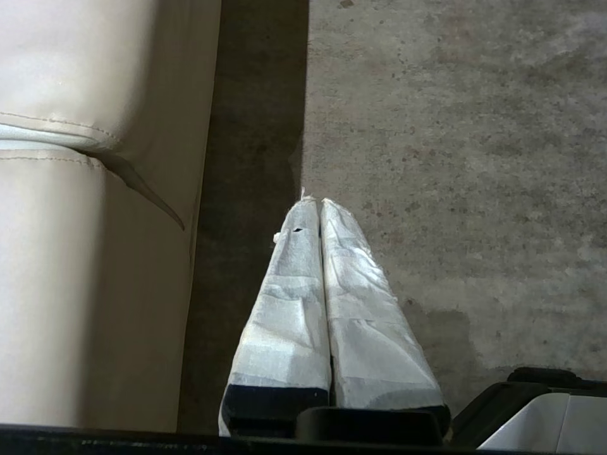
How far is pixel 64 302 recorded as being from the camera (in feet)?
0.727

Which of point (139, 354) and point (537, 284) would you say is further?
point (537, 284)

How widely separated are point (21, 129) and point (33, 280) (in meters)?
0.098

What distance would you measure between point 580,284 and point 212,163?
62.2cm

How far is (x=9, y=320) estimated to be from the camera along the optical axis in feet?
0.688

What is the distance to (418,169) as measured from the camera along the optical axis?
70.5cm

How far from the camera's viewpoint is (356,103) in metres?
0.732

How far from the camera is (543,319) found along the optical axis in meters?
0.653

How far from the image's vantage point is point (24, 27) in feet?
0.849

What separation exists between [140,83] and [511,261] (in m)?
0.614

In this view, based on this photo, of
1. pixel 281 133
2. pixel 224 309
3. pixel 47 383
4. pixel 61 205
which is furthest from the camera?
pixel 281 133

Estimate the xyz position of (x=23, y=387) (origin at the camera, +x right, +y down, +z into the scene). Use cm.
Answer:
(-14.6, 8.4, 20.3)

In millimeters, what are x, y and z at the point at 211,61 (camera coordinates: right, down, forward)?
(-121, -217, 536)

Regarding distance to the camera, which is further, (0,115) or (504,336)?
(504,336)

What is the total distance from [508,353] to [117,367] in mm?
580

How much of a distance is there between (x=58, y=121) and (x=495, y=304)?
2.084ft

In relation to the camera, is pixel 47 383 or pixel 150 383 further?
pixel 150 383

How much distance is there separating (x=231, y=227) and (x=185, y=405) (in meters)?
0.283

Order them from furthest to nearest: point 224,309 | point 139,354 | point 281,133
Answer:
point 281,133 > point 224,309 > point 139,354

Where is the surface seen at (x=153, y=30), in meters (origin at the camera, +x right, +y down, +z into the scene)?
(-0.106, -0.138, 0.284)

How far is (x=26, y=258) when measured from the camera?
0.726 feet

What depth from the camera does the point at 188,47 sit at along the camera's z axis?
381 mm

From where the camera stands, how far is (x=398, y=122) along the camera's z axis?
72.5cm
